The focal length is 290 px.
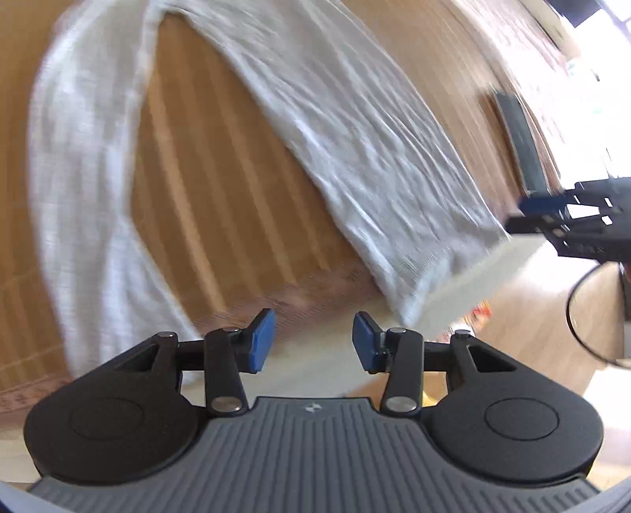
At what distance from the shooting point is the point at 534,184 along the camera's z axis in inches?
12.21

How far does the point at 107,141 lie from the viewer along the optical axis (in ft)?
0.549

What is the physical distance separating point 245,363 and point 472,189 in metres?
0.277

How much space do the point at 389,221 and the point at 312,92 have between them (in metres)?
0.128

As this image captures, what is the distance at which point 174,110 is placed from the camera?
0.193 m

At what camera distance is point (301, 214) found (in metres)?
0.219

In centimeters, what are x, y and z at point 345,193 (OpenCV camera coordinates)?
(2.4, -5.2, 22.4)

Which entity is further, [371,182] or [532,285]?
[532,285]

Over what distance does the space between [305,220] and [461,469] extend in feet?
0.641

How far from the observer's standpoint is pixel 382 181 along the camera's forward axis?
0.234 metres

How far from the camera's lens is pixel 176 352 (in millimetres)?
89

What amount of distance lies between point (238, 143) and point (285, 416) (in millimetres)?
201

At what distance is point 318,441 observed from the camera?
5.2 cm

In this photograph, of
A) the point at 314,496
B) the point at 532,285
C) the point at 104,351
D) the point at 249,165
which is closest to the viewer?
the point at 314,496

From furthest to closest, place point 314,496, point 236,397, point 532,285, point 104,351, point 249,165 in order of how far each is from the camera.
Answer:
point 532,285 → point 249,165 → point 104,351 → point 236,397 → point 314,496

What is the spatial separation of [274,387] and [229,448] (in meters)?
0.161

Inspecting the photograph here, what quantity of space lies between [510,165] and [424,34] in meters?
0.199

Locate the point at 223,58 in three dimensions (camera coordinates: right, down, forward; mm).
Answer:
(-78, -173, 200)

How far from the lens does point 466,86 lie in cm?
28.1

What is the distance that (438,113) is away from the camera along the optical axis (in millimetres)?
262

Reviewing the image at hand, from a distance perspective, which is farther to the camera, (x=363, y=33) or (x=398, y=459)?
(x=363, y=33)

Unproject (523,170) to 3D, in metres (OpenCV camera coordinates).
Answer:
(0.276, -0.119, 0.302)

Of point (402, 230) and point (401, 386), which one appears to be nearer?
point (401, 386)
